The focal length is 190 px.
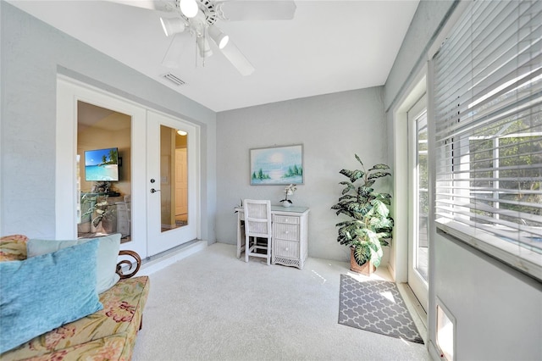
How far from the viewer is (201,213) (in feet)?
11.3

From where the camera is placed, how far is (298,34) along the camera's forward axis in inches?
65.8

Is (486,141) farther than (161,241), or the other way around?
(161,241)

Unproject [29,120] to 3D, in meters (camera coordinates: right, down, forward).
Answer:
(-1.93, -0.48, 1.50)

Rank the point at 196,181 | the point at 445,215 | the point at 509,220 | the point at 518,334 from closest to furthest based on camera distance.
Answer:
the point at 518,334, the point at 509,220, the point at 445,215, the point at 196,181

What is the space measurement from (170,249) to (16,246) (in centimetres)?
188

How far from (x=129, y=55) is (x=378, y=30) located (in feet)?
8.02

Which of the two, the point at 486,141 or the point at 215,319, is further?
the point at 215,319

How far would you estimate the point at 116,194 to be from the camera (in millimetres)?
2422

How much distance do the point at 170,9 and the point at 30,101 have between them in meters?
1.41

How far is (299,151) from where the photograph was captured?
3.00 meters

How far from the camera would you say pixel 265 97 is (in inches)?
118

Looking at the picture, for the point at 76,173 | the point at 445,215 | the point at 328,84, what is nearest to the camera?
the point at 445,215

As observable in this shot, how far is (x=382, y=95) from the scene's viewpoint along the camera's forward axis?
8.45 feet

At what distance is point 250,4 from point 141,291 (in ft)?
6.59

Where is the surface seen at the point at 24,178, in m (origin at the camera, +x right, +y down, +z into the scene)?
(-1.93, -0.02, 1.47)

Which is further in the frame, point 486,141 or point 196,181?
point 196,181

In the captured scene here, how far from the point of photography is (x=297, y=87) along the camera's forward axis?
8.73 feet

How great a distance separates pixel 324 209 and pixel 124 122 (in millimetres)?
2998

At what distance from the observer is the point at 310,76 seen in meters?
2.38

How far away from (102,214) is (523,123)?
3.44 meters

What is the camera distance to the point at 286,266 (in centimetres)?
259

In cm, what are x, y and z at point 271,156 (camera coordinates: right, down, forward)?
(1, -41, 318)
